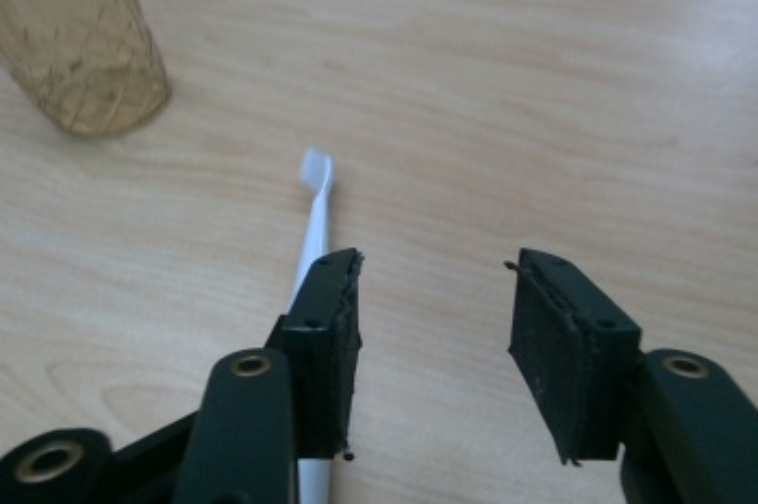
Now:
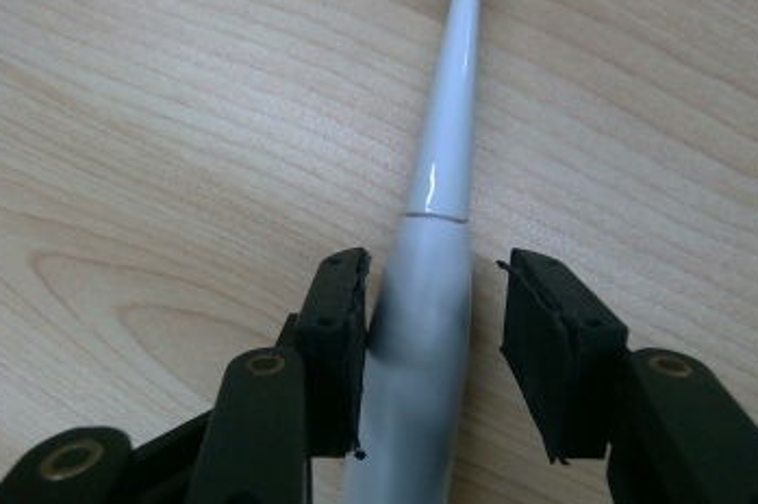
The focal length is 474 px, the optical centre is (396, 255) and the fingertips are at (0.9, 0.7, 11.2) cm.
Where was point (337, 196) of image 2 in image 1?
[260, 308]
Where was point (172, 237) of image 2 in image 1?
[151, 343]
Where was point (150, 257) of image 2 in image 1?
[133, 356]
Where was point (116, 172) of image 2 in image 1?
[118, 309]
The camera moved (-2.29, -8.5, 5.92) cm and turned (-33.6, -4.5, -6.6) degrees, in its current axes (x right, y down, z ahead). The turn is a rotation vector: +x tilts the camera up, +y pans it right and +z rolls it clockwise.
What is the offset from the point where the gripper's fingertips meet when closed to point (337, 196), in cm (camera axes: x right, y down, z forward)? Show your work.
Same point in image 1: (260, 308)
Lens distortion: small
Without the rotation = (260, 308) rotated by (33.6, 4.5, 6.6) degrees = (298, -3)
Shift in y = -3 - 196 = -199 px
Pixels from centre = -3 - 255 = -258 px
Depth = (focal length * move down - pixels from centre * move ahead) / shift = (474 * (-8.5) - (-258) * 5.92) / (-199) = (-4029 - (-1527.36)) / (-199) = -2501.64 / (-199) = 12.6 cm
Right of the camera = (x - centre x) * depth / focal length = (337 - 396) * 12.6 / 474 = -1.6 cm
Down from the camera = (y - centre y) * depth / focal length = (196 - 255) * 12.6 / 474 = -1.6 cm
From the fingertips = (right, down, depth) - fingertips = (-1.6, -1.6, 12.6) - (0.9, 0.7, 11.2) = (-2.5, -2.3, 1.4) cm
Is that point where the fingertips would close? no
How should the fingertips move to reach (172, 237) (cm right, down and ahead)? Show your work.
Same point in image 1: (151, 343)
Lens distortion: small
Without the rotation = (151, 343) rotated by (33.6, 4.5, 6.6) degrees = (187, 26)
Shift in y = 26 - 237 = -211 px
Pixels from centre = 26 - 255 = -229 px
Depth = (focal length * move down - pixels from centre * move ahead) / shift = (474 * (-8.5) - (-229) * 5.92) / (-211) = (-4029 - (-1355.68)) / (-211) = -2673.32 / (-211) = 12.7 cm
Right of the camera = (x - centre x) * depth / focal length = (172 - 396) * 12.7 / 474 = -6.0 cm
Down from the camera = (y - centre y) * depth / focal length = (237 - 255) * 12.7 / 474 = -0.5 cm
From the fingertips = (right, down, depth) - fingertips = (-6.0, -0.5, 12.7) - (0.9, 0.7, 11.2) = (-6.9, -1.2, 1.5) cm
Is that point where the fingertips would close? no
